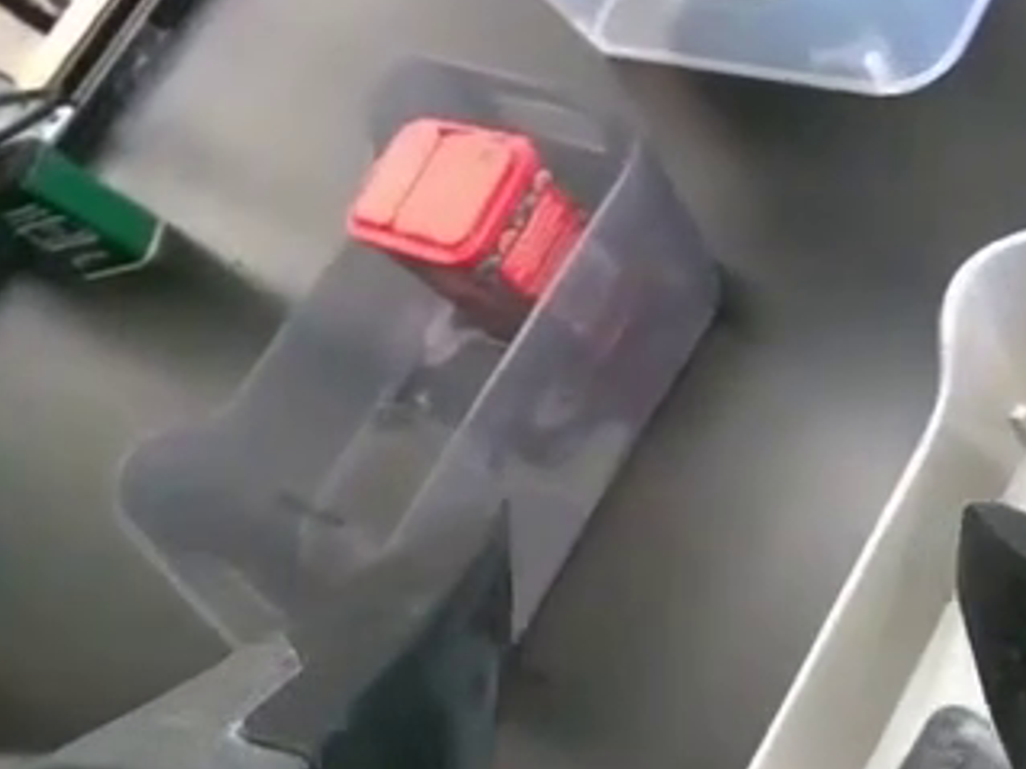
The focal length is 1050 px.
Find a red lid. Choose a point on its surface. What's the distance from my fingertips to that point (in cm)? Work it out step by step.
Where the fingertips would meet: pixel (743, 545), depth ≈ 10.9 cm
Red lid: pixel (455, 168), depth ≈ 34.6 cm
Forward = object depth - fingertip depth = 34.6 - 10.9 = 23.7 cm
Right of the fingertips ≈ -7.2 cm
Down from the fingertips ≈ -8.4 cm
Distance = √(forward² + right² + down²) = √(23.7² + (-7.2)² + (-8.4)²) = 26.2 cm
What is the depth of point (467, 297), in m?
0.38
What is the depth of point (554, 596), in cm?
36.5
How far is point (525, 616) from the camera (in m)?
0.35
